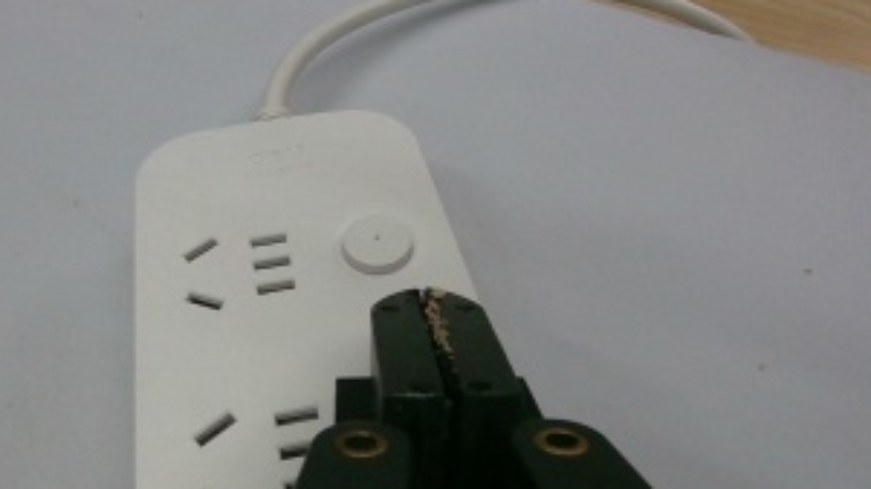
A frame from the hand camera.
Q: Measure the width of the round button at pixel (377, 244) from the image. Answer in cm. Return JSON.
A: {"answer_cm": 1.4}
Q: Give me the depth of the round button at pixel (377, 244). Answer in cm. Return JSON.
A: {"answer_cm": 13.1}
